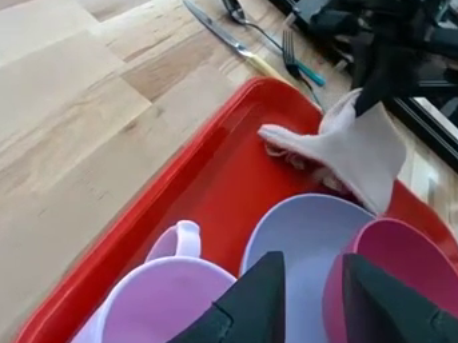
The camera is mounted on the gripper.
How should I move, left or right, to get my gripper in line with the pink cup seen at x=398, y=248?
right

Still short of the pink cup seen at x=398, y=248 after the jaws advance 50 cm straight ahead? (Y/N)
N

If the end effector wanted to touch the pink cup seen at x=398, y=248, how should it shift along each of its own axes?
right by 9.2 cm, then down by 11.4 cm, then forward by 24.5 cm

